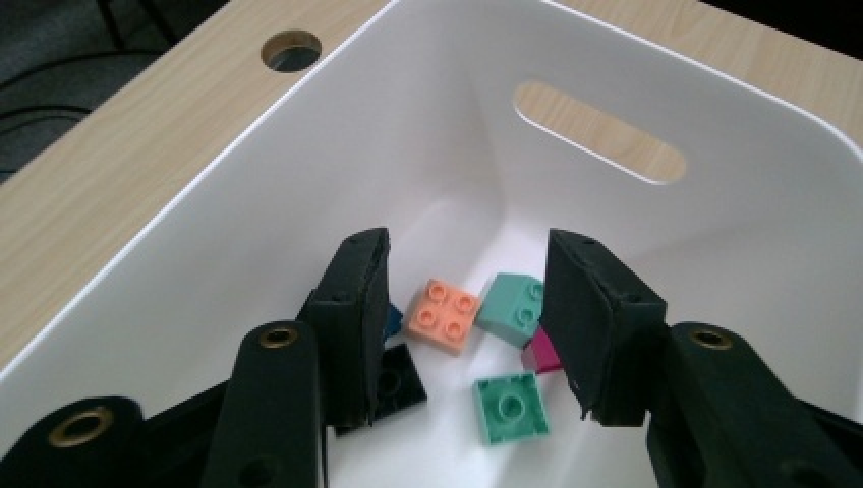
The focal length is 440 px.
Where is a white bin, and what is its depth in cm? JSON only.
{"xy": [397, 145], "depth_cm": 22.7}
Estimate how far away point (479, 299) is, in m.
0.246
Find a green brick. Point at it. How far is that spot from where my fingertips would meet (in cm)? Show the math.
Where the fingertips would meet: at (471, 269), depth ≈ 11.2 cm
Green brick: at (511, 409), depth ≈ 22.2 cm
Ahead = object depth - fingertip depth = 22.2 - 11.2 = 11.0 cm
Right of the fingertips ≈ 3.1 cm
Down from the fingertips ≈ 7.8 cm
Straight-line distance = √(ahead² + right² + down²) = √(11.0² + 3.1² + 7.8²) = 13.8 cm
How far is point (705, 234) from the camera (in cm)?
20.4
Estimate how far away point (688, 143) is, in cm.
17.8
